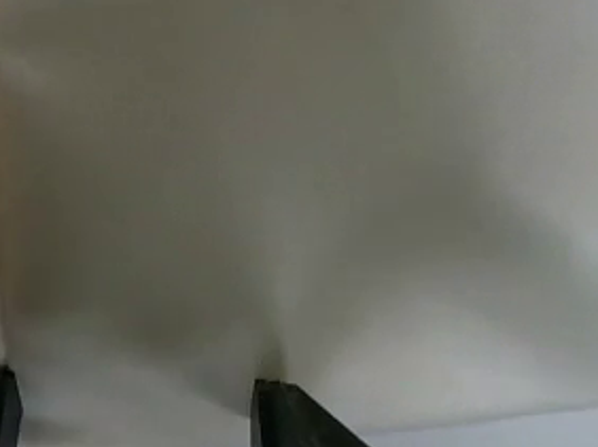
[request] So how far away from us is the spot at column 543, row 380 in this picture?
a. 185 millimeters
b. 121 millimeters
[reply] a
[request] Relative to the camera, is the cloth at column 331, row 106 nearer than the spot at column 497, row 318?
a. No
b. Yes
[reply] b
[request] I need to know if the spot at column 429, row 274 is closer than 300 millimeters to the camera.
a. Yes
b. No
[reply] a
